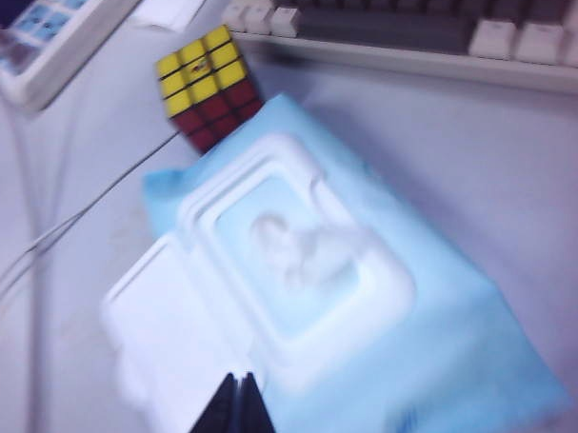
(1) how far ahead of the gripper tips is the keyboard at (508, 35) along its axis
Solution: Approximately 7.6 inches
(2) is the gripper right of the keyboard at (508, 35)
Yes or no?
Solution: No
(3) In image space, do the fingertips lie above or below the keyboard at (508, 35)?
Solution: Below
